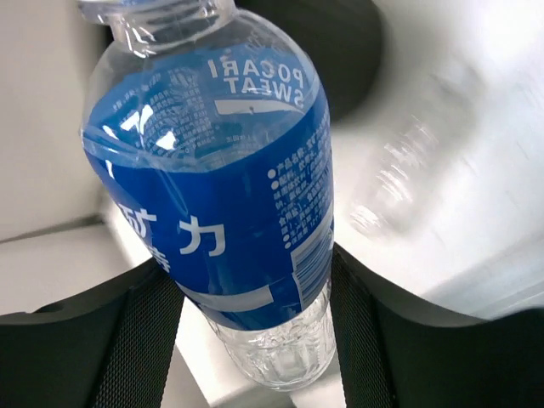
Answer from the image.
> please estimate depth for the point at (356, 346)
A: 4.9 centimeters
B: 9.5 centimeters
C: 2.5 centimeters
B: 9.5 centimeters
> From this vantage point, how far off is the point at (67, 362)?
A: 3.9 centimeters
B: 9.7 centimeters
C: 6.1 centimeters
C: 6.1 centimeters
> Tell me the distance from the camera to the point at (382, 186).
A: 93.4 centimeters
B: 21.2 centimeters
C: 44.5 centimeters
C: 44.5 centimeters
> From this vantage point, how far off is the point at (342, 156)?
A: 47.2 centimeters
B: 94.1 centimeters
A: 47.2 centimeters
